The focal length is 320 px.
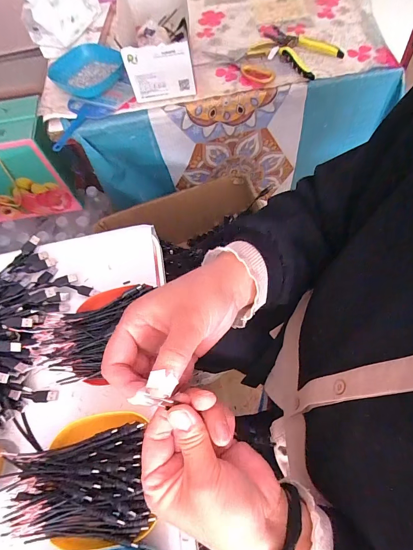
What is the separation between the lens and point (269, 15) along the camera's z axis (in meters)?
0.764

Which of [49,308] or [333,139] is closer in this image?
[49,308]

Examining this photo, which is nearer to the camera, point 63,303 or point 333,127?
point 63,303

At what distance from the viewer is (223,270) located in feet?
0.877

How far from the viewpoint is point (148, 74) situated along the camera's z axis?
62.4cm

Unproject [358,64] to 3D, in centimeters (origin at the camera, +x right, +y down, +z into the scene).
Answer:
(30.9, -41.9, 65.3)

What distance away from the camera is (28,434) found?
1.383 ft

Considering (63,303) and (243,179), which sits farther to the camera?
(243,179)

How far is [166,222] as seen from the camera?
91.8 centimetres

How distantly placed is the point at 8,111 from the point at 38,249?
1.562 ft

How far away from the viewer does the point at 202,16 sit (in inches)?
31.04

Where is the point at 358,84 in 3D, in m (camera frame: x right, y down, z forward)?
(0.313, -0.384, 0.659)

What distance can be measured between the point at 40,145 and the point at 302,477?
90.8 centimetres

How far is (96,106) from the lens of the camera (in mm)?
675

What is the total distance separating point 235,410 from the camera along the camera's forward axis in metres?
0.858

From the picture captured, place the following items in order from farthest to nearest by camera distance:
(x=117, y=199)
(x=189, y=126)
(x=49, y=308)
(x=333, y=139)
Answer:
(x=117, y=199), (x=333, y=139), (x=189, y=126), (x=49, y=308)

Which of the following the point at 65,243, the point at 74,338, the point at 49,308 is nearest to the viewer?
the point at 74,338

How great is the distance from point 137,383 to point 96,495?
21.2 centimetres

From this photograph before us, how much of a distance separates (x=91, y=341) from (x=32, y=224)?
70.0 cm

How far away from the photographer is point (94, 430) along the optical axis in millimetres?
392

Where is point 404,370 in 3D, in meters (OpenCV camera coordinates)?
(0.141, 0.068, 0.208)

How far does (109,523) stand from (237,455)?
0.658ft

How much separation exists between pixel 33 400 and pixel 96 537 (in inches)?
7.68
